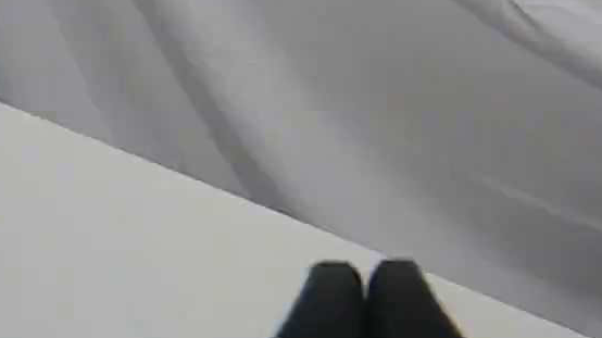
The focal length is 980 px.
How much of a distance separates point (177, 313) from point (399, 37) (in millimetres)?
734

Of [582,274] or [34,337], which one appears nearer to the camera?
[34,337]

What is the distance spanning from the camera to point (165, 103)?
135.0 centimetres

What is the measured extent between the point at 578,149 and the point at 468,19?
24.2 centimetres

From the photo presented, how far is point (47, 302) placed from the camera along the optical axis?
0.568m

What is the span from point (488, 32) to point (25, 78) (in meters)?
0.611

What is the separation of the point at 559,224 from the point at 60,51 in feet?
2.391

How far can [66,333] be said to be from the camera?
551mm

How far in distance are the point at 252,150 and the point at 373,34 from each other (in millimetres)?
231

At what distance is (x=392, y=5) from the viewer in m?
1.242

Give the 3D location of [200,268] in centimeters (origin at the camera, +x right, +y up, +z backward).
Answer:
(-6.6, -6.5, -65.6)

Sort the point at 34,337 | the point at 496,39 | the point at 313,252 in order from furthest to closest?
the point at 496,39 → the point at 313,252 → the point at 34,337

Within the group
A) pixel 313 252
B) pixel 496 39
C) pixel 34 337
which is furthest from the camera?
pixel 496 39

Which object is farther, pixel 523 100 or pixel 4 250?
pixel 523 100

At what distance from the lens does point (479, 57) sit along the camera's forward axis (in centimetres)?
125.3

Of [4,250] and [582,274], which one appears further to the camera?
[582,274]

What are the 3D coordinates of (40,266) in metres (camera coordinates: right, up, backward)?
(-0.153, -0.057, -0.596)

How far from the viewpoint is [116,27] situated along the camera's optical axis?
1313mm

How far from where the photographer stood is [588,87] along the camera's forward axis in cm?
125.5

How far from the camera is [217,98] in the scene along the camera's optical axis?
1.312m

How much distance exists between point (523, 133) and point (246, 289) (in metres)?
0.742

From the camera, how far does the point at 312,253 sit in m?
0.728

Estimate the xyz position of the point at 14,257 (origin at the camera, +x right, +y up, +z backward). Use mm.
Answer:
(-168, -51, -595)
